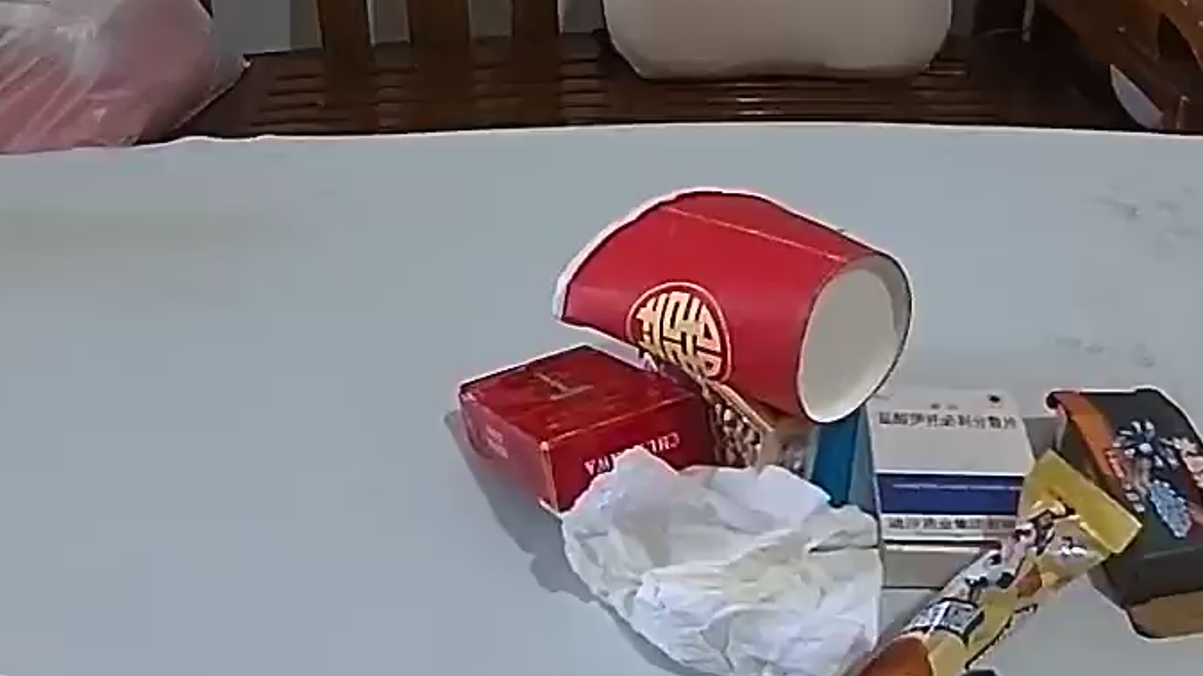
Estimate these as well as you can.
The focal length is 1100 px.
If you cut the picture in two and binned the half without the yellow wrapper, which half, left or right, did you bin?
left

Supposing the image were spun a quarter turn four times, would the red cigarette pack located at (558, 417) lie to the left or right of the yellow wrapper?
left

